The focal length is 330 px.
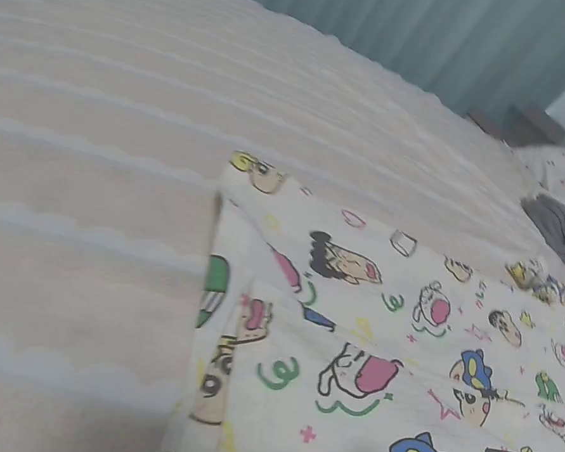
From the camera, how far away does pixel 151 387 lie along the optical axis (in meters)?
0.13

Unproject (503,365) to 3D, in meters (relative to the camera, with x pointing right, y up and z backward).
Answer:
(0.188, -0.113, -0.224)

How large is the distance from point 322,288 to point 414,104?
772mm

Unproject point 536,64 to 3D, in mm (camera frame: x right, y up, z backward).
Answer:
(1219, 886, -1318)

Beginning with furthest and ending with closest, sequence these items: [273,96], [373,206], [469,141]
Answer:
[469,141] > [273,96] > [373,206]

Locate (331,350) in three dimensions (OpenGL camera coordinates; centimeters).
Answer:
(2.3, -6.0, -14.9)

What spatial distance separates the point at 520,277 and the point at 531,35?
5.143ft

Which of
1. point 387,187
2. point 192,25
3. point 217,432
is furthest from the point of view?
point 192,25

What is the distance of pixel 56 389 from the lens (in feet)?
0.37

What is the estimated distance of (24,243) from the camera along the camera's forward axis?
0.15m

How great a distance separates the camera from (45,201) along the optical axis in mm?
178

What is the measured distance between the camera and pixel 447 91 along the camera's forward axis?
1425 millimetres

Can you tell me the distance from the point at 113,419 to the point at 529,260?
53.0 cm

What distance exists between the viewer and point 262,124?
35.1 cm

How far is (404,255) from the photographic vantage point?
0.873 ft

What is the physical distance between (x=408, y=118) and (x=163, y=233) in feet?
1.97

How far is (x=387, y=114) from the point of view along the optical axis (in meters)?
0.60

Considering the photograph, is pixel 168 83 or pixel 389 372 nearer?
pixel 389 372

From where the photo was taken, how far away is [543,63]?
1.30 meters

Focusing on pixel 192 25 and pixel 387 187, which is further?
pixel 192 25

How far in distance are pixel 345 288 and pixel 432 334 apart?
8.1 centimetres

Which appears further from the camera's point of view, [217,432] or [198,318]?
[198,318]

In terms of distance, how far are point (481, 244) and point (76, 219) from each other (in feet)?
1.38
